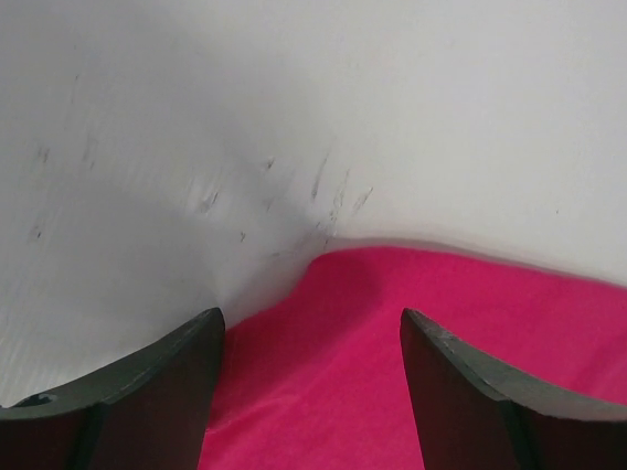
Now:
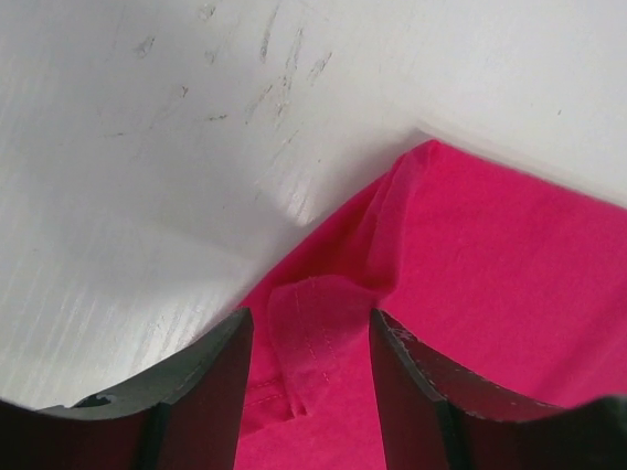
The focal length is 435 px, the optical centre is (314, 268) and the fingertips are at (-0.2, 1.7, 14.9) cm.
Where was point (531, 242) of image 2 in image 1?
[531, 321]
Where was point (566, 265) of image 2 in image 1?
[560, 335]
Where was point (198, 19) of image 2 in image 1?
[257, 172]
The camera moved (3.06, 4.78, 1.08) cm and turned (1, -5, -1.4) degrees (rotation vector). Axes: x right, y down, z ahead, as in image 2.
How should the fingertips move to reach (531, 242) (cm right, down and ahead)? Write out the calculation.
Same point in image 1: (531, 321)
Lens distortion: small
Without the rotation = (531, 321) rotated by (-1, 5, 1.4) degrees = (580, 338)
Parallax in y = 338 − 242 = 96 px
Pixels from centre = 338 − 268 = 70 px
Depth = (focal length × move down − pixels from centre × move ahead) / parallax = (435 × 4.78 − 70 × 1.08) / 96 = (2079.3 − 75.6) / 96 = 2003.7 / 96 = 20.9 cm
Right of the camera = (x − centre x) × depth / focal length = (531 − 314) × 20.9 / 435 = 10.4 cm
Down from the camera = (y − centre y) × depth / focal length = (242 − 268) × 20.9 / 435 = -1.2 cm
Offset = (right, down, depth) − fingertips = (10.4, -1.2, 20.9) − (-0.2, 1.7, 14.9) = (10.6, -2.9, 6.0) cm
Would the fingertips close on that exact spot? no
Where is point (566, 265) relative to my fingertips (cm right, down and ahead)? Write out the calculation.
Same point in image 1: (560, 335)
Lens distortion: small
Without the rotation = (560, 335) rotated by (-1, 5, 1.4) degrees = (612, 354)
Parallax in y = 354 − 265 = 89 px
Pixels from centre = 354 − 268 = 86 px
Depth = (focal length × move down − pixels from centre × move ahead) / parallax = (435 × 4.78 − 86 × 1.08) / 89 = (2079.3 − 92.88) / 89 = 1986.42 / 89 = 22.3 cm
Right of the camera ≈ 13.1 cm
Down from the camera ≈ -0.2 cm
Offset = (right, down, depth) − fingertips = (13.1, -0.2, 22.3) − (-0.2, 1.7, 14.9) = (13.3, -1.9, 7.4) cm
Would the fingertips close on that exact spot? no
